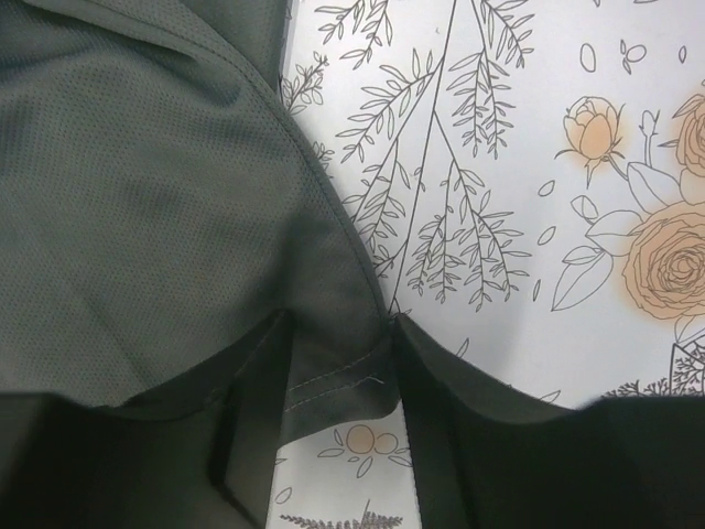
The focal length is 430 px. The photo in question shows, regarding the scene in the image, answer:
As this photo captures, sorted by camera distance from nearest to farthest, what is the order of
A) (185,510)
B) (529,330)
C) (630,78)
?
(185,510), (630,78), (529,330)

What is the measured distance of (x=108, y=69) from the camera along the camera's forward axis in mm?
123

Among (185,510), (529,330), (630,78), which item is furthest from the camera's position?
(529,330)

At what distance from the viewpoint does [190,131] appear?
128mm

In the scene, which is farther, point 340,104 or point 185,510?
point 340,104

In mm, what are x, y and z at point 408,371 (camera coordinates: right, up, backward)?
(14, -23, -96)

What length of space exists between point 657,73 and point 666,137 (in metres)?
0.019

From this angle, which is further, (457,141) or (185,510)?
(457,141)

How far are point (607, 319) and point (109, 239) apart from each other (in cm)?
16.9

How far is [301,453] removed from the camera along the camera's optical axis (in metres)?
0.168

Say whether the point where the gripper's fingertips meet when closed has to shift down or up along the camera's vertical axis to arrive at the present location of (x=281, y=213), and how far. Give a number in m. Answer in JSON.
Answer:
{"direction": "up", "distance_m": 0.035}

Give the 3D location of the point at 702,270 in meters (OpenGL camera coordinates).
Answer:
(0.120, -0.001, -0.143)

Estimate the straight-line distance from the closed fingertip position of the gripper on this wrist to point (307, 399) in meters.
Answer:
0.031

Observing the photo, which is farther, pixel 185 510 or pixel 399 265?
pixel 399 265

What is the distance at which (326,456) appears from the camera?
0.168 metres

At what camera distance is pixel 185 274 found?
5.45 inches

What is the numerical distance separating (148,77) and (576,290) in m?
0.152

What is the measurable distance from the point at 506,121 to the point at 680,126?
0.054 meters

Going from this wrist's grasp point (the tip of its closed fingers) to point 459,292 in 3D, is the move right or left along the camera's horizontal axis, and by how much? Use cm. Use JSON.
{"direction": "right", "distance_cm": 4.1}

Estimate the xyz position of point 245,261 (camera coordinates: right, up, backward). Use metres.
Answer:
(-0.031, 0.002, -0.138)

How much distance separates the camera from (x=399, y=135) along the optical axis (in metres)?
0.136

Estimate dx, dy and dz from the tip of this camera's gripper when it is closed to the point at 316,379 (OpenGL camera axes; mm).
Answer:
(-8, -21, -3)

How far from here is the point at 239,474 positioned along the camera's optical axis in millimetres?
76

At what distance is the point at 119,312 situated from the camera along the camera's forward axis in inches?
5.59

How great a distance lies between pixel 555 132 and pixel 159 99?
0.396 feet

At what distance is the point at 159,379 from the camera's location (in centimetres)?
14.9

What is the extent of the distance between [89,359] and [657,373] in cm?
19.8
